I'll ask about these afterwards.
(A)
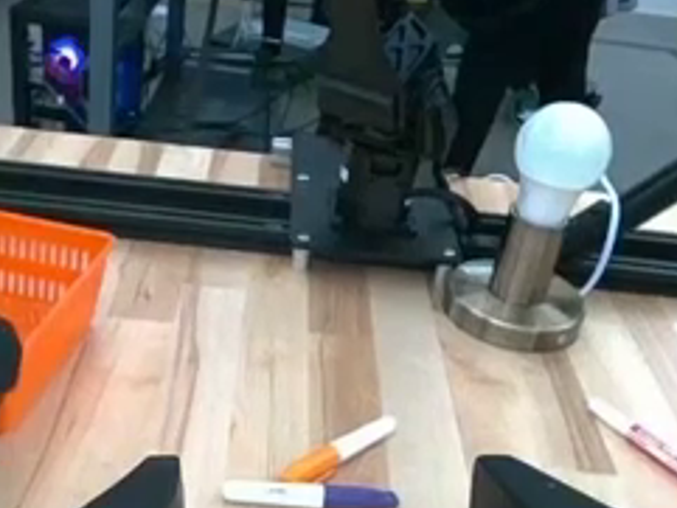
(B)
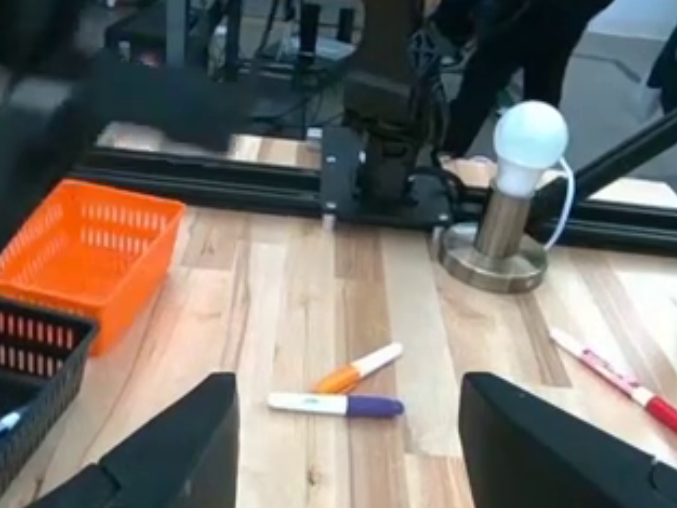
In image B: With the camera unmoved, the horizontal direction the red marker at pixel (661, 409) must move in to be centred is left.
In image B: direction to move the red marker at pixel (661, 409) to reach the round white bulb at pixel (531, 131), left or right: left
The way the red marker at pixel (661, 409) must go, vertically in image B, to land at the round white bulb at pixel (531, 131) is up.
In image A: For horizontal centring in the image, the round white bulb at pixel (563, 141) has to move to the left.
